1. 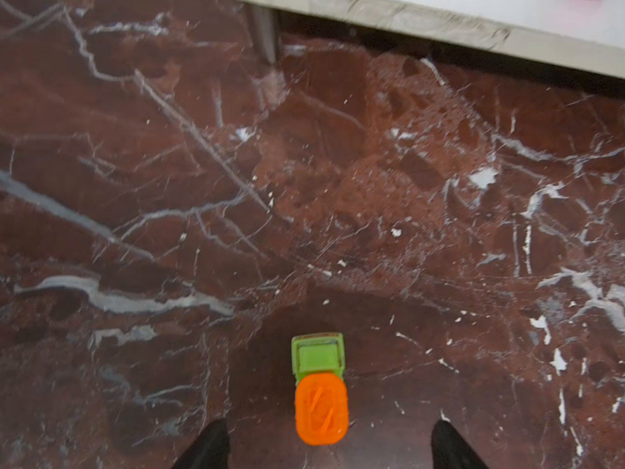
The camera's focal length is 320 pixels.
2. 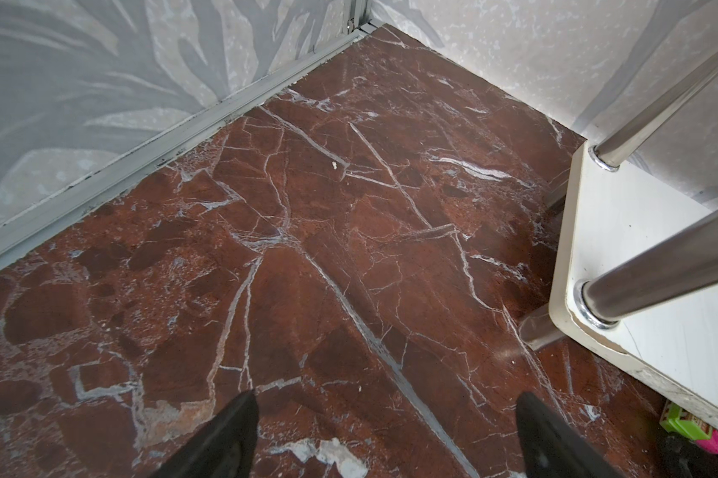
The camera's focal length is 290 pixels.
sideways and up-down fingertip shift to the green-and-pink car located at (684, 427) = Right: 22.0 cm, down: 11.9 cm
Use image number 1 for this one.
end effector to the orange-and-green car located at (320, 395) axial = 4.6 cm
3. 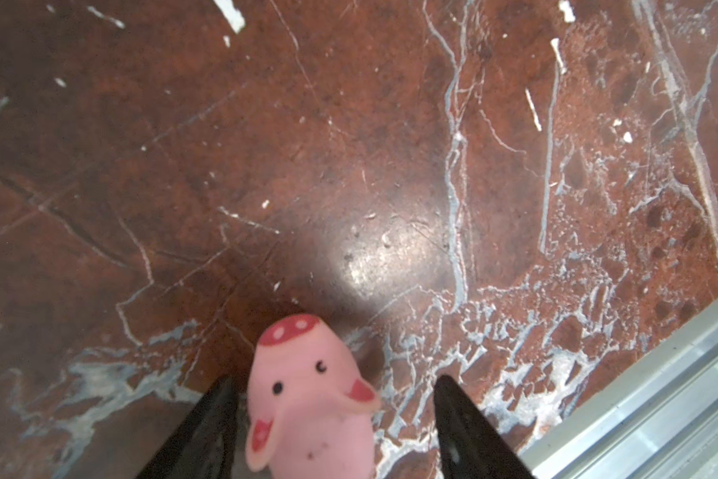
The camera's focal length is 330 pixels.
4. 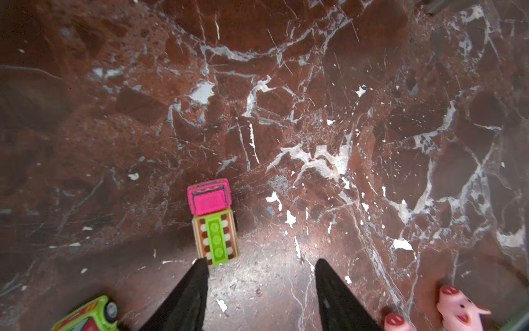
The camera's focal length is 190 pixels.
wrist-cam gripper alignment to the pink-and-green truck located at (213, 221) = Left: 3.0 cm, up: 0.5 cm
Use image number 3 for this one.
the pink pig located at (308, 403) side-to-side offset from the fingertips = Left: 0.7 cm
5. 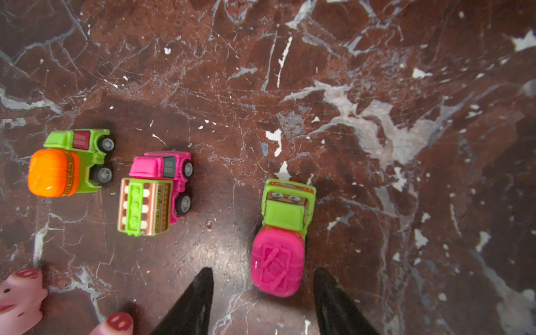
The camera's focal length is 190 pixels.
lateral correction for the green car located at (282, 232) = Right
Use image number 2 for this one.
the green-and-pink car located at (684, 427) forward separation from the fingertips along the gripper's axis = 6.9 cm
